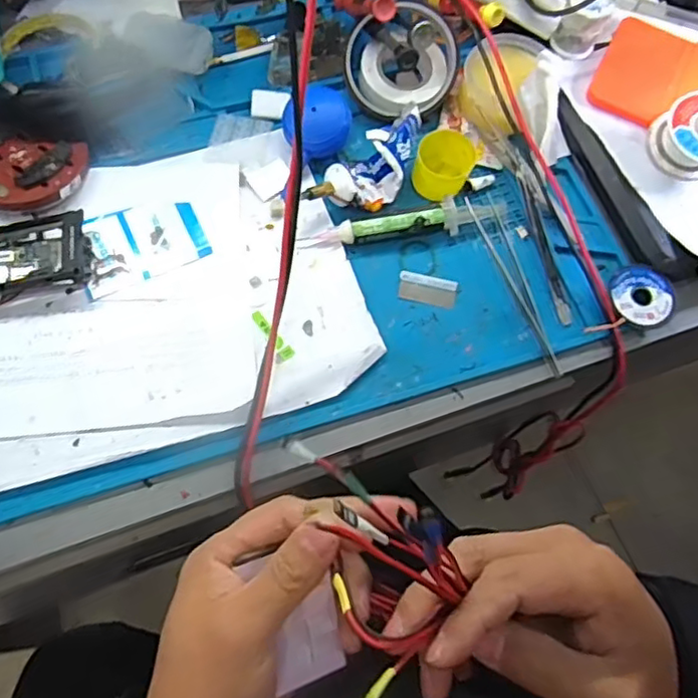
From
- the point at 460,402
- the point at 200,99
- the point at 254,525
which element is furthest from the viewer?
the point at 200,99

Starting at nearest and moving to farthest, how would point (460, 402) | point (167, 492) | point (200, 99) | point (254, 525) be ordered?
point (254, 525)
point (167, 492)
point (460, 402)
point (200, 99)

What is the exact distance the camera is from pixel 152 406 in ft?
1.27

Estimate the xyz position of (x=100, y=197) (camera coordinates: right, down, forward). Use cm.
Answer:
(-17.8, -11.0, 43.0)

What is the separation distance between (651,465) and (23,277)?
3.967ft

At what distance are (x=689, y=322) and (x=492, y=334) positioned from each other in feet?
0.47

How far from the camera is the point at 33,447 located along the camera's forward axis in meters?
0.37

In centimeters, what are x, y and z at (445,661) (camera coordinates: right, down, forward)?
(3.5, 11.6, 25.7)

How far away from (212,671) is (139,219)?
29.2 cm

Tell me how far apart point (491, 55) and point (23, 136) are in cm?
34.1

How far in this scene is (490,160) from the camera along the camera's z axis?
1.570 feet

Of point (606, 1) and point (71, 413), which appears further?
point (606, 1)

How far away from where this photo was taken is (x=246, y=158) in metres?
0.45

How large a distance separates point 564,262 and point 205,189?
260mm

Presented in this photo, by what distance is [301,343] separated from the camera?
41.4 cm

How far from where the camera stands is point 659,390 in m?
1.35

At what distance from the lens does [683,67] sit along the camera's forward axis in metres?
0.49

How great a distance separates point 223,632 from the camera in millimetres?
260

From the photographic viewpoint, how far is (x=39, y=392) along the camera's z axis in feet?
1.25

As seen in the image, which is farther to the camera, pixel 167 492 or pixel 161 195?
pixel 161 195

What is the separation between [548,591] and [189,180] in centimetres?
34.0

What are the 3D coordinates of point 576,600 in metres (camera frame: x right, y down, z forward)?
(0.088, 0.096, 0.268)

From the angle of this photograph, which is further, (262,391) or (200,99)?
(200,99)
